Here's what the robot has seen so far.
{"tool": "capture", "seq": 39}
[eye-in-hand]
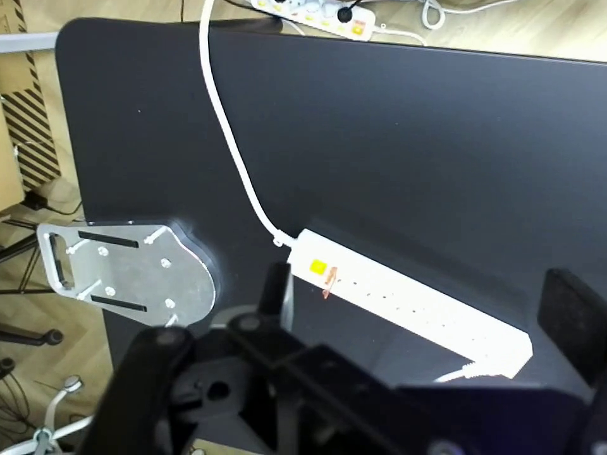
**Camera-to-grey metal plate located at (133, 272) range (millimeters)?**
696

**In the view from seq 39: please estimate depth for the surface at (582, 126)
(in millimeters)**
466

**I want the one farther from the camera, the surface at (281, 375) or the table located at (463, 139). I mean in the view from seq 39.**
table located at (463, 139)

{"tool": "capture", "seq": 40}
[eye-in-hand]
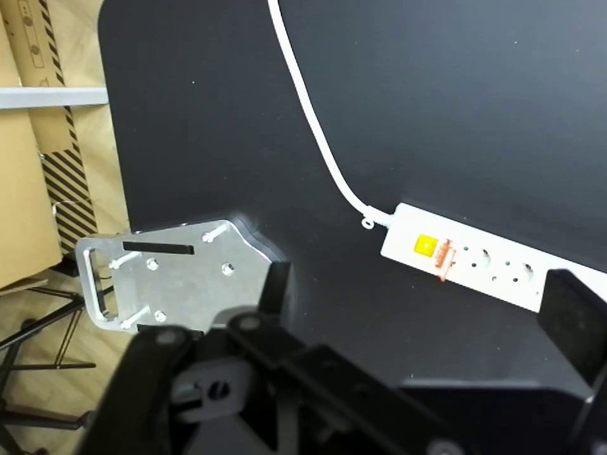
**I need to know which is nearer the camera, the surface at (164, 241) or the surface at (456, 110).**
surface at (456, 110)

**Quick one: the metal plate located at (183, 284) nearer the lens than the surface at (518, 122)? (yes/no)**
No.

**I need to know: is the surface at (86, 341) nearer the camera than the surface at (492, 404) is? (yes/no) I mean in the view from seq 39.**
No.

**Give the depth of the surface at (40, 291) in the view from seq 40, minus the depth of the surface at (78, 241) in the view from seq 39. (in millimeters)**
923

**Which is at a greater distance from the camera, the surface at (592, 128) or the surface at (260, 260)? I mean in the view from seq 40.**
surface at (260, 260)

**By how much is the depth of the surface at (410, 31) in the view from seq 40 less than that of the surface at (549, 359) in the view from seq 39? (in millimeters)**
162

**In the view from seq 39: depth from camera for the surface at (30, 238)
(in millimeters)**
1696

